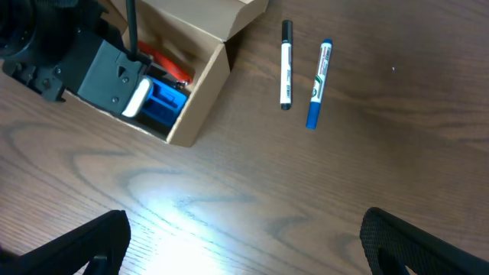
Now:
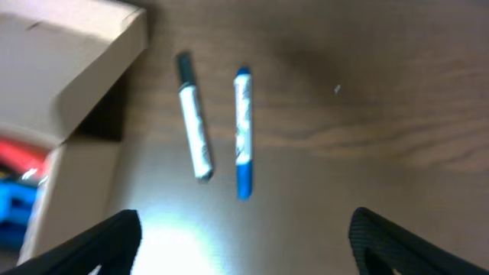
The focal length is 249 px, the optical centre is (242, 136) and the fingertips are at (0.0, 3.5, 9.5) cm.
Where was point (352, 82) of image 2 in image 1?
[405, 67]
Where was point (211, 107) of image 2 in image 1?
[297, 61]
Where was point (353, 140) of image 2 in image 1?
[398, 108]
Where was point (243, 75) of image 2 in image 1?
[327, 43]
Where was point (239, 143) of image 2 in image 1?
[316, 87]
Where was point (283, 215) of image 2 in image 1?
[335, 148]
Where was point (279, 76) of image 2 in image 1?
[351, 51]
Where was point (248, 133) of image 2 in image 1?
[322, 83]
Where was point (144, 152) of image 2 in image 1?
[245, 81]
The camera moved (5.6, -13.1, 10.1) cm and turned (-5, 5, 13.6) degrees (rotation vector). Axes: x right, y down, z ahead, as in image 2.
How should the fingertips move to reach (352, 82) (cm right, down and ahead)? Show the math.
Match in image 1: (405, 67)
Lens distortion: small
Corrected for the turn = (405, 67) rotated by (5, -5, -13.6) degrees = (358, 13)
Shift in y = 13 - 82 = -69 px
Pixels from centre = 13 - 136 = -123 px
Depth = (focal length * move down - pixels from centre * move ahead) / shift = (249 * (-13.1) - (-123) * 10.1) / (-69) = (-3261.9 - (-1242.3)) / (-69) = -2019.6 / (-69) = 29.3 cm
Right of the camera: about 13.1 cm
Down from the camera: about -6.3 cm
From the fingertips = (right, down, depth) - fingertips = (13.1, -6.3, 29.3) - (0.0, 3.5, 9.5) = (13.1, -9.8, 19.8) cm
Is that point where the fingertips would close? no
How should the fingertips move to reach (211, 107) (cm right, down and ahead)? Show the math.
Match in image 1: (297, 61)
Lens distortion: small
Corrected for the turn = (297, 61) rotated by (5, -5, -13.6) degrees = (254, 29)
Shift in y = 29 - 107 = -78 px
Pixels from centre = 29 - 136 = -107 px
Depth = (focal length * move down - pixels from centre * move ahead) / shift = (249 * (-13.1) - (-107) * 10.1) / (-78) = (-3261.9 - (-1080.7)) / (-78) = -2181.2 / (-78) = 28.0 cm
Right of the camera = (x - centre x) * depth / focal length = (211 - 242) * 28.0 / 249 = -3.5 cm
Down from the camera = (y - centre y) * depth / focal length = (107 - 136) * 28.0 / 249 = -3.3 cm
From the fingertips = (right, down, depth) - fingertips = (-3.5, -3.3, 28.0) - (0.0, 3.5, 9.5) = (-3.5, -6.8, 18.5) cm
Is that point where the fingertips would close? no
